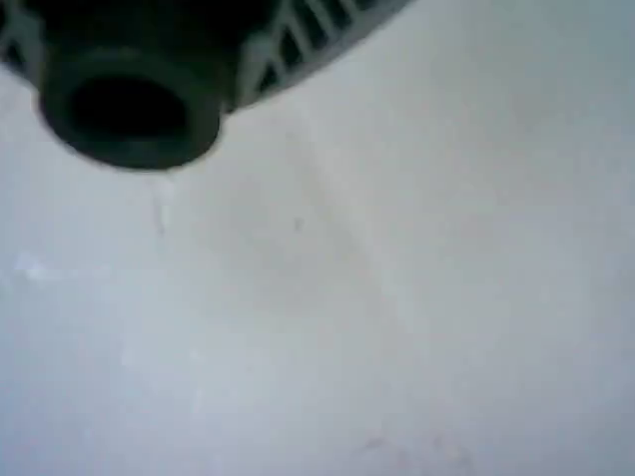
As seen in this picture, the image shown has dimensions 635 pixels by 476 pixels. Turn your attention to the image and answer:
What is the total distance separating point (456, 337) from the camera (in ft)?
0.667

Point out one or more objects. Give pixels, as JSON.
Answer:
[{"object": "black sleeve", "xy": [129, 112]}]

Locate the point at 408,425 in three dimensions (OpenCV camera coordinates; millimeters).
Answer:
(43, 88, 214)

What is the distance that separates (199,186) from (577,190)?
166mm

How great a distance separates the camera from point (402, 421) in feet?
0.705

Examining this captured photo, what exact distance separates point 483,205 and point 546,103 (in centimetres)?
4.7

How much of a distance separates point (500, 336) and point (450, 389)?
3.3cm

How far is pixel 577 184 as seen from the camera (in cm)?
18.4

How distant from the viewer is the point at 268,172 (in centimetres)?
21.2

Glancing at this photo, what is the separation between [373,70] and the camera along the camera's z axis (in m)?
0.195

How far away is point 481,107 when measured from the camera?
0.616 ft

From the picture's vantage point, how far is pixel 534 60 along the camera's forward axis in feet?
0.595

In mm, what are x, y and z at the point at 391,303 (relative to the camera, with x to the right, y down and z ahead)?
(34, 30, 207)

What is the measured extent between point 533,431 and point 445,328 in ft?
0.191

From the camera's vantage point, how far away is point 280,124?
0.680 feet
